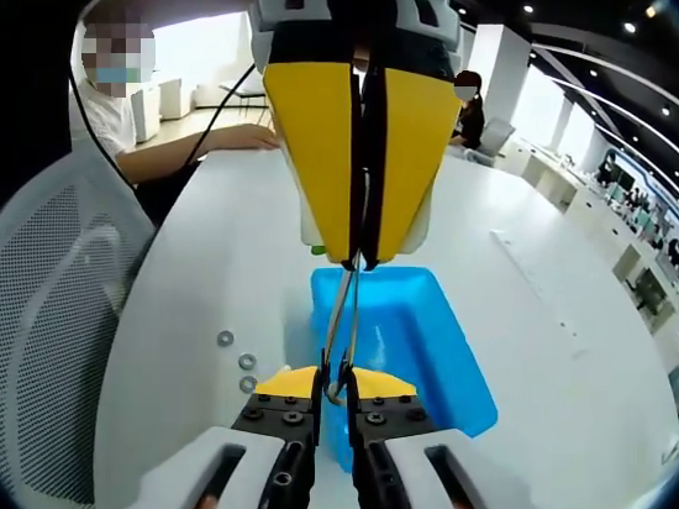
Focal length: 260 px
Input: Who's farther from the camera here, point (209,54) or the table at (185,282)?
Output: point (209,54)
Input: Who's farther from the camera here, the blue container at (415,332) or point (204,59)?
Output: point (204,59)
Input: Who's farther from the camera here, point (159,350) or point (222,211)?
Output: point (222,211)
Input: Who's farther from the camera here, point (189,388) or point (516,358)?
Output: point (516,358)
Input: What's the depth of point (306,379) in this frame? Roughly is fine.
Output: 0.09m
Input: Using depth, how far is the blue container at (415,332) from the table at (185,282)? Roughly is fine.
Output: 0.25m
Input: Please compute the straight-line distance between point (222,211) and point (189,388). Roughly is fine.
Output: 0.26m
